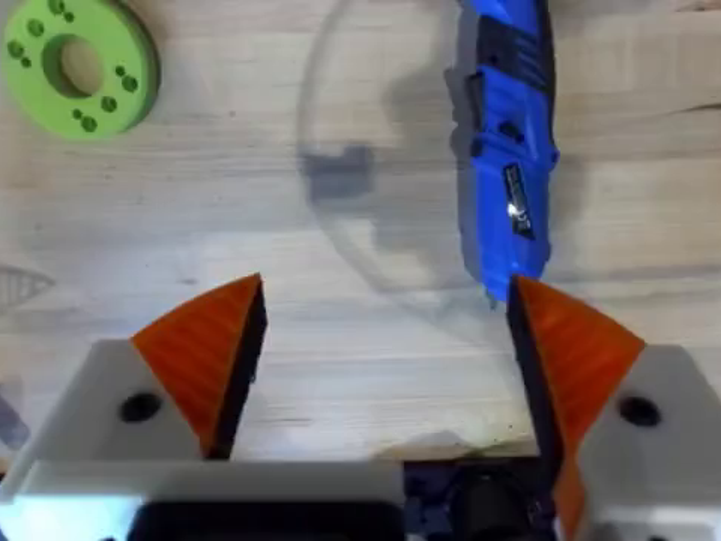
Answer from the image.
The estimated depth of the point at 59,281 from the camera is 41.2 centimeters.
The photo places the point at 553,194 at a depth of 37.8 centimeters.
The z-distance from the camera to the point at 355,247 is 39.6 centimeters.
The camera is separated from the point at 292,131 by 36.8 centimeters.
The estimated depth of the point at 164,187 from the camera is 38.4 centimeters.
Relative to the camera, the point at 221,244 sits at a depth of 39.8 centimeters.
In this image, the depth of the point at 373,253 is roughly 39.7 centimeters.
